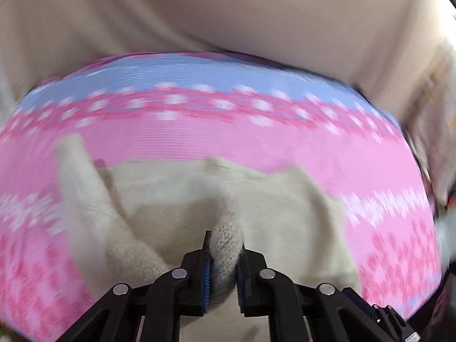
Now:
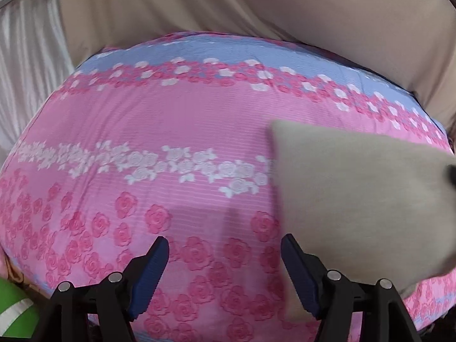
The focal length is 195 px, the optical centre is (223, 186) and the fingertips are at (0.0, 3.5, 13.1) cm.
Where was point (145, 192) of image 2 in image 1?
[64, 244]
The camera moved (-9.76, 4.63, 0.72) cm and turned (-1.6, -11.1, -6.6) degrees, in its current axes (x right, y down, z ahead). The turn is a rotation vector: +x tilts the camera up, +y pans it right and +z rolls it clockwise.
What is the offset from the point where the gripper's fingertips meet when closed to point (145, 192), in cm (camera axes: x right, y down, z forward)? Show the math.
In image 1: (64, 244)
Lens distortion: too large to triangulate
Estimated depth ≈ 25.3 cm
Right of the camera ≈ -10.7 cm
Down from the camera ≈ 0.9 cm
Offset = (right, down, depth) − fingertips = (-10.7, 0.9, 25.3) − (0.0, 3.5, 13.1) = (-10.7, -2.6, 12.2) cm
Is that point where the fingertips would close? no
